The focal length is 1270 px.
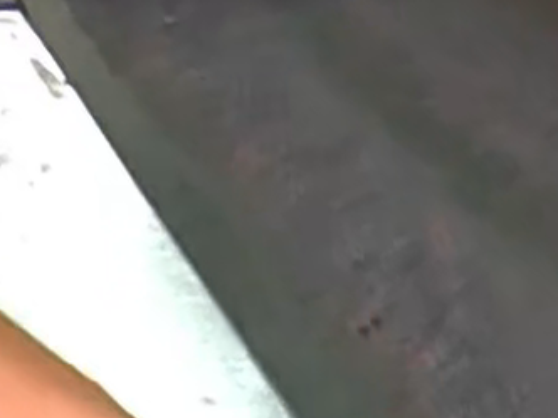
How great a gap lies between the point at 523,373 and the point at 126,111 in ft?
0.950

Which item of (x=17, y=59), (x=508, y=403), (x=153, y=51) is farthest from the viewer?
(x=153, y=51)

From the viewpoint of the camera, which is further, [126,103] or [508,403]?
[126,103]

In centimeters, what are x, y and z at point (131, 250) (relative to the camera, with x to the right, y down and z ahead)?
(-6.1, 1.7, 55.1)

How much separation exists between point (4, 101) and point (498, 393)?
0.974 ft

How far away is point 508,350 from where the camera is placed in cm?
54.7

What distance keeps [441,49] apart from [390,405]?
0.313m

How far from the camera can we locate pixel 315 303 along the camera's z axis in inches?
22.91

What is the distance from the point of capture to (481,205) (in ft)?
2.098

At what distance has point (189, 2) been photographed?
81.2 cm

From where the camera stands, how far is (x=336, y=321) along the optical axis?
56.9 centimetres

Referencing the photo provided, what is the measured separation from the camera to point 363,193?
64.4cm

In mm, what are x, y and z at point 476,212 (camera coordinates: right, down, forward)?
(98, 2, 632)

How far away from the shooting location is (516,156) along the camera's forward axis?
0.690 metres

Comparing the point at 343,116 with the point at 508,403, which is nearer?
the point at 508,403

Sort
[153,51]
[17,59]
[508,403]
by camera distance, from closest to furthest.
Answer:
[508,403]
[17,59]
[153,51]

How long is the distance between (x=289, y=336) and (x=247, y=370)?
0.076m

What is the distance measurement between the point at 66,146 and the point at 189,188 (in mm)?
80

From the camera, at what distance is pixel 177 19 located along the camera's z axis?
2.605 feet

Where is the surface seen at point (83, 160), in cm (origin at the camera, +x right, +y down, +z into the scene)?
(-9.1, -2.3, 61.0)

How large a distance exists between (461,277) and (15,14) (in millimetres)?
291

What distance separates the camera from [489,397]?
528mm
